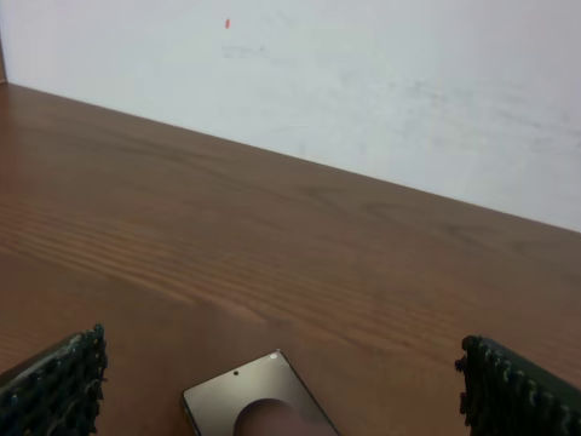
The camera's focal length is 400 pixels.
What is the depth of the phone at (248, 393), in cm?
26.2
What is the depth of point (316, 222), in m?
0.471
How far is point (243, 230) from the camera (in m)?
0.423
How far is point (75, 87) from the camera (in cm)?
59.8
